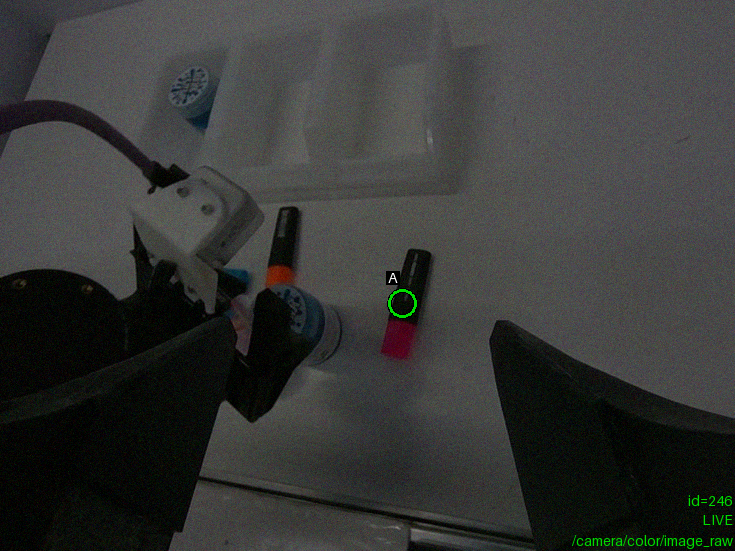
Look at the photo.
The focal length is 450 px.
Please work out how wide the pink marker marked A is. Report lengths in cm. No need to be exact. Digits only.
3
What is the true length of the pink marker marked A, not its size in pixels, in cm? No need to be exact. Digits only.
11
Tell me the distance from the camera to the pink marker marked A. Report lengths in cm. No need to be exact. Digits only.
42
